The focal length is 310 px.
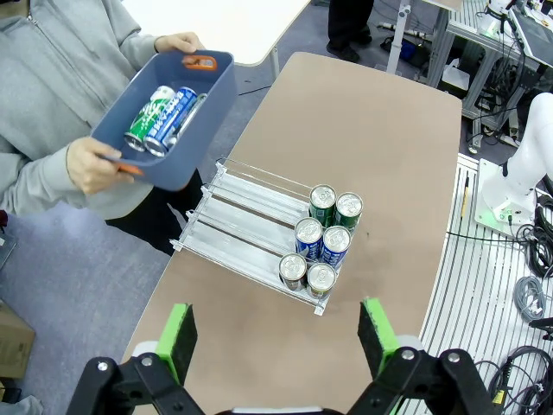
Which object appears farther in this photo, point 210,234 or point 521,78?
point 521,78

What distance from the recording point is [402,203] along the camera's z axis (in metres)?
0.728

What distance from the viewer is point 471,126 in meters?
1.829

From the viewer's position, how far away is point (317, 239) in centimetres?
56.0

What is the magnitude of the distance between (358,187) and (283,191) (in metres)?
0.185

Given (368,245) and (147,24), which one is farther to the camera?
(147,24)

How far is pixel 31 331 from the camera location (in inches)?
56.05

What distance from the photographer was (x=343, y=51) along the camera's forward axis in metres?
2.212

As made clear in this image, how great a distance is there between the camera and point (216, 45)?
1061mm

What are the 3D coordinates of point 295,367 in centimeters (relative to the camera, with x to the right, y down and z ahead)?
(3.6, 32.6, 59.3)

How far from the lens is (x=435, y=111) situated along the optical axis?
0.845 meters

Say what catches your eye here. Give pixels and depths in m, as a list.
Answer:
- dispenser [245,224]: 0.731 m

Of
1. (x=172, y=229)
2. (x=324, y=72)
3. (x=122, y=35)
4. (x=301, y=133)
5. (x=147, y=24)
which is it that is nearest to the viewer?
(x=122, y=35)

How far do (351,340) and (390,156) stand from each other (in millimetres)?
476

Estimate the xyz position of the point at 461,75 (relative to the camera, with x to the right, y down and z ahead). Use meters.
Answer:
(1.271, -0.930, 1.746)

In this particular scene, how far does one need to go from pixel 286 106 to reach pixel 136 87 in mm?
454

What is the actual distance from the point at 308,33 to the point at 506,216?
94.37 inches

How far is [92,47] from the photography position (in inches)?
19.82
